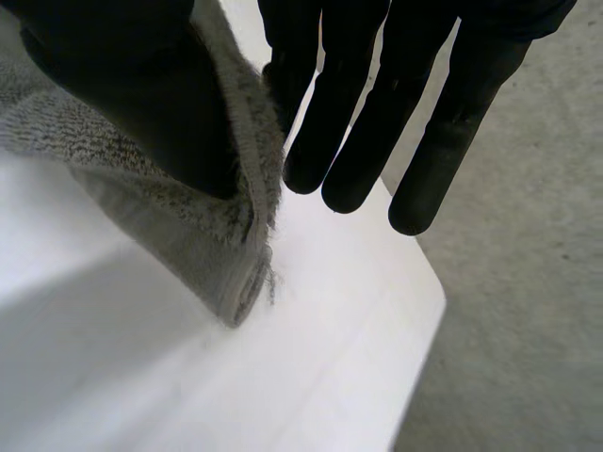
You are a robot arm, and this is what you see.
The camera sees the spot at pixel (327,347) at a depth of 16.1 in.
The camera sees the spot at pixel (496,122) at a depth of 23.2 in.
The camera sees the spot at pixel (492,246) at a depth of 25.7 in.
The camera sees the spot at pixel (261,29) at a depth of 24.1 in.
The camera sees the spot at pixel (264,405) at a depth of 12.7 in.
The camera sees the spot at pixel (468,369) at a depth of 29.6 in.
